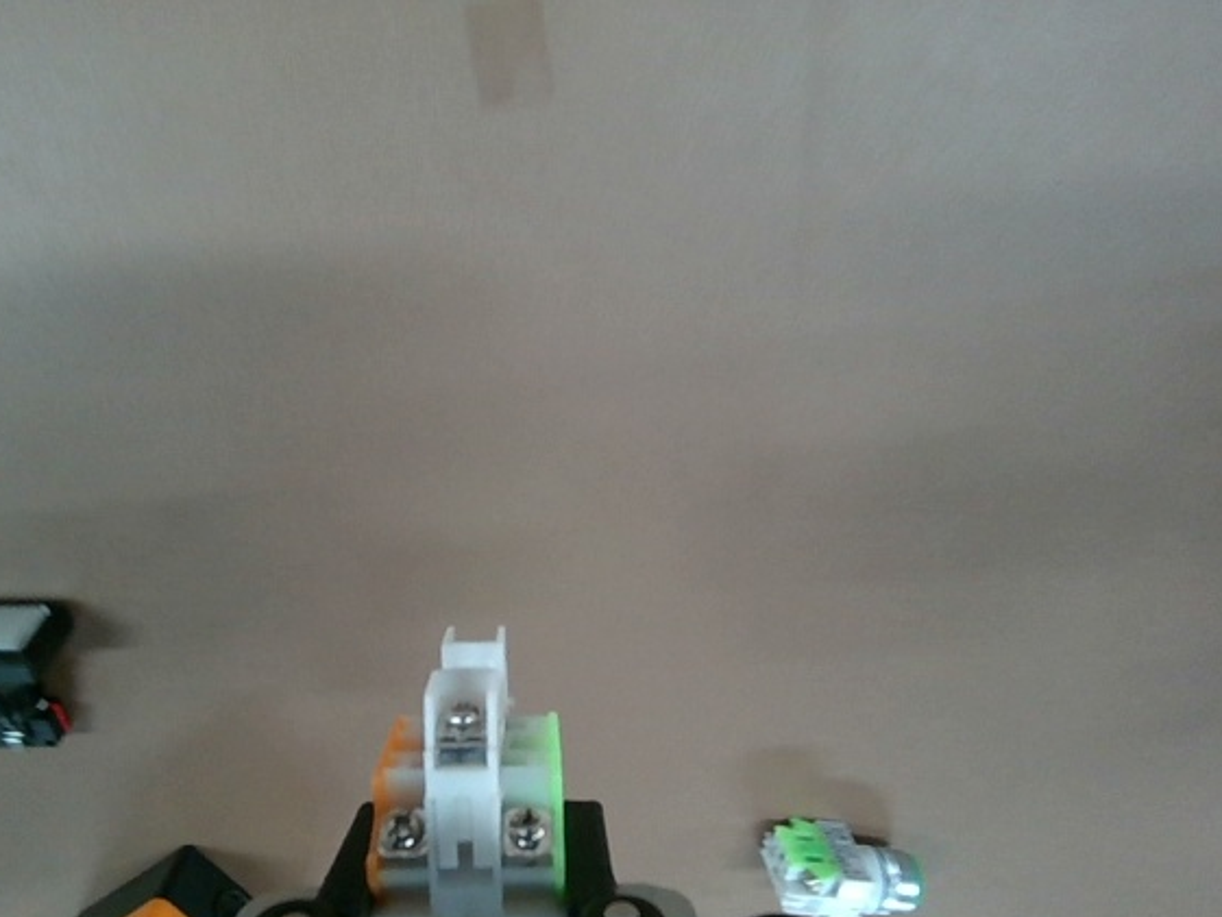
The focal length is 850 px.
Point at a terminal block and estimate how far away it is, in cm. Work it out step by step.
Position in the image: (835, 881)
Opposite edges: (763, 842), (906, 912)
Size in pixels = √((906 - 763)² + (912 - 842)²) = 159 px
Physical size ≈ 6.5 cm
Depth = focal length · physical size / size in pixels = 850 · 6.5 / 159 = 34.7 cm
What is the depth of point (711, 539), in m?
0.321
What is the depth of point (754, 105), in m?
0.263
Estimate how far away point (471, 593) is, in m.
0.329
